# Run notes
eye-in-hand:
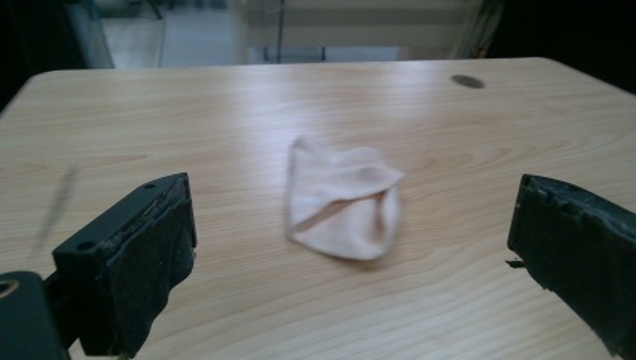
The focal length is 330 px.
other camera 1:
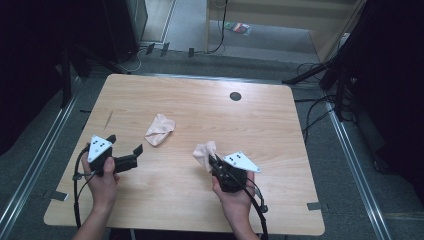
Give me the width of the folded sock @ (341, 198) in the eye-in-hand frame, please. 3.3 inches
